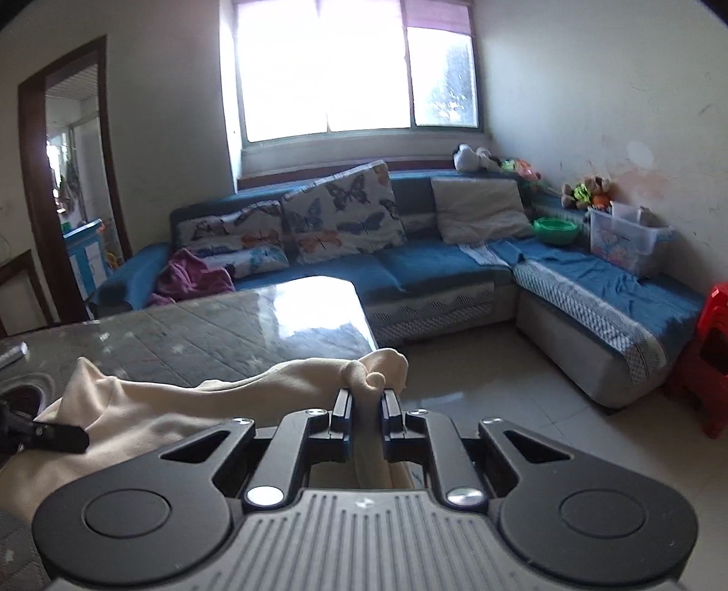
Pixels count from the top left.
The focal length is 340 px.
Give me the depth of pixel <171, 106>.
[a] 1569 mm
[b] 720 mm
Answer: [a] 1569 mm
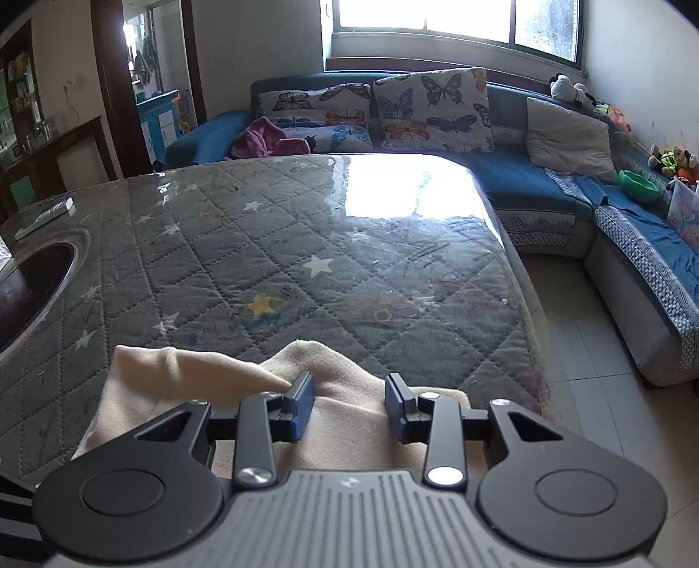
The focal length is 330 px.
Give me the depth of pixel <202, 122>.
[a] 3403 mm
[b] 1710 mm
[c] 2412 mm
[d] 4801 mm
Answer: [b] 1710 mm
